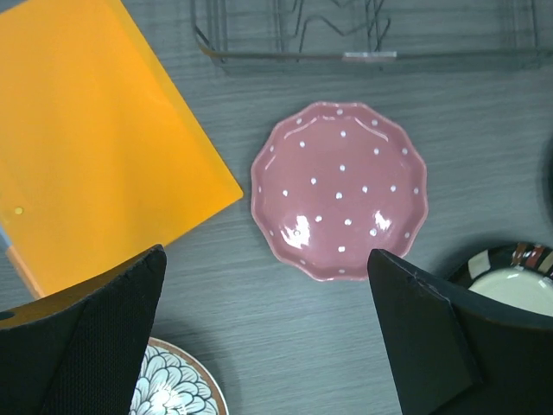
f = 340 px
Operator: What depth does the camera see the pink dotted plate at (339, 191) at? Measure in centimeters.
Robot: 38.2 centimeters
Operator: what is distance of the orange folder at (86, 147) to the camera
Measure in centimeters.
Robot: 36.8 centimeters
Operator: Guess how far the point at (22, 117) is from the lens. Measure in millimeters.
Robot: 362 millimeters
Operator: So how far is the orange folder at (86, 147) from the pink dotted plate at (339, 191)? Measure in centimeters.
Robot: 28.2 centimeters
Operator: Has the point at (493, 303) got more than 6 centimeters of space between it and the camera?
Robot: yes
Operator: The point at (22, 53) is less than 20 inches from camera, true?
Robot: yes
